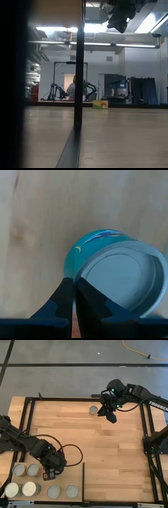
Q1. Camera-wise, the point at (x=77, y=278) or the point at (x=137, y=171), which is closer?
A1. the point at (x=77, y=278)

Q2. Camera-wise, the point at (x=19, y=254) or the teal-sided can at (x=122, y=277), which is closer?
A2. the teal-sided can at (x=122, y=277)

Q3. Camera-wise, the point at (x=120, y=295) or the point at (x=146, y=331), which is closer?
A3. the point at (x=146, y=331)

